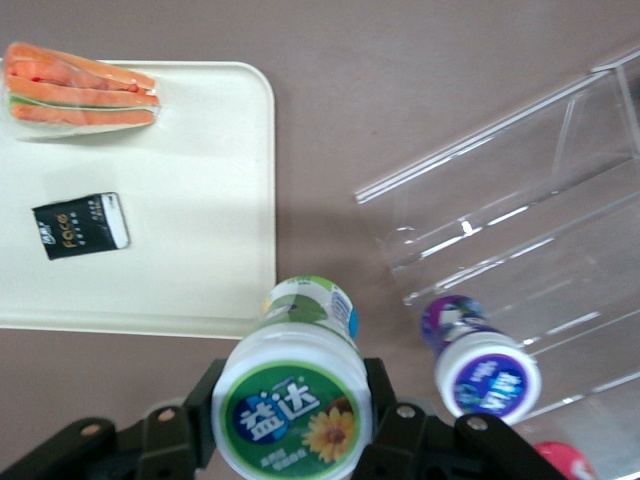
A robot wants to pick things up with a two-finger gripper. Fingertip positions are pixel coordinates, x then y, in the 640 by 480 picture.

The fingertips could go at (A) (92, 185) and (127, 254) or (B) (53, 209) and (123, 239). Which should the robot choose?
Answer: A

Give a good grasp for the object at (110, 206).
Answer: [[77, 187], [99, 259]]

